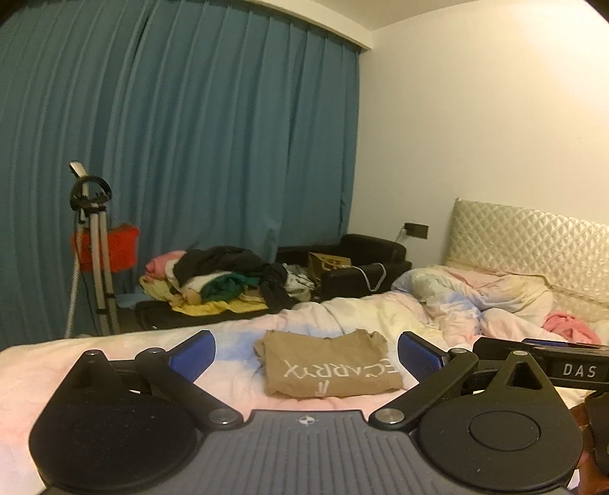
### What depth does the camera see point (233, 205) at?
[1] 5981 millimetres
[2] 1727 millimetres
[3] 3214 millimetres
2

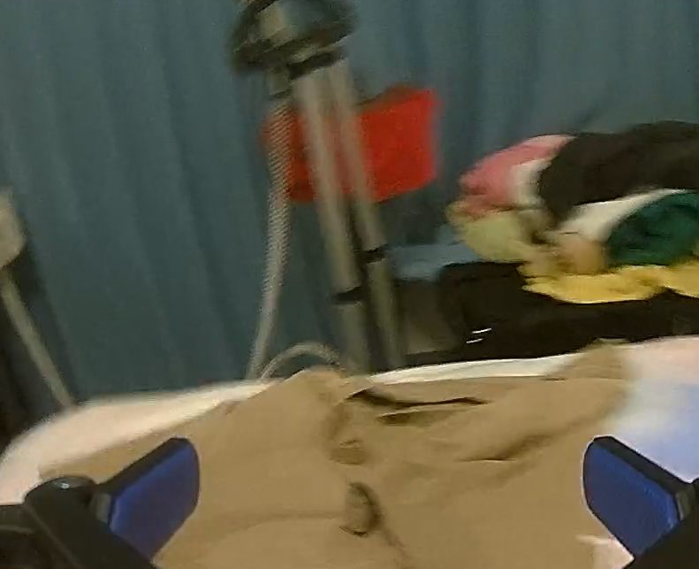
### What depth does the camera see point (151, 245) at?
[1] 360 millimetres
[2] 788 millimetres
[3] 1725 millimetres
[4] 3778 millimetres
3

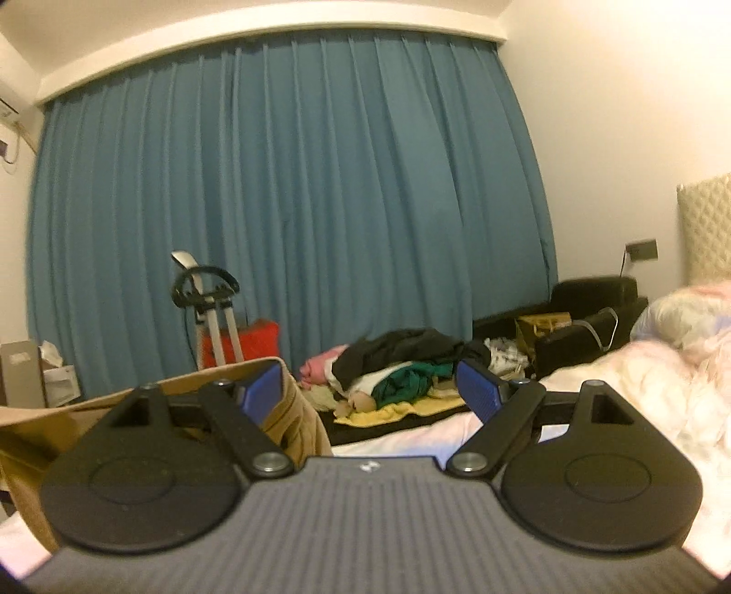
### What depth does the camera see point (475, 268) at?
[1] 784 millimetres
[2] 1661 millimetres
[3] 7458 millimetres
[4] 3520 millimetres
2

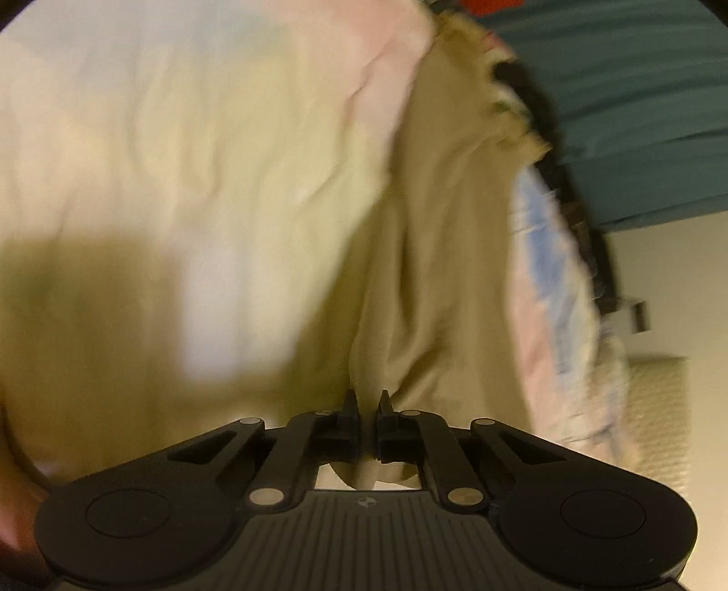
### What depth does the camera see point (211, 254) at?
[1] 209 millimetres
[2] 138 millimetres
2

